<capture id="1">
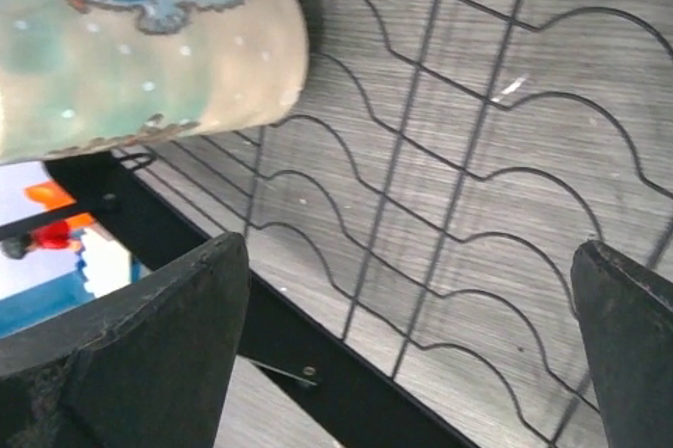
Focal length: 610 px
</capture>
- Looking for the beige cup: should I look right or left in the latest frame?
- Left
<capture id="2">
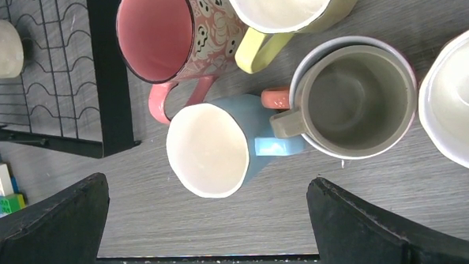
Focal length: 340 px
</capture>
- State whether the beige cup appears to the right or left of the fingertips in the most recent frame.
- Right
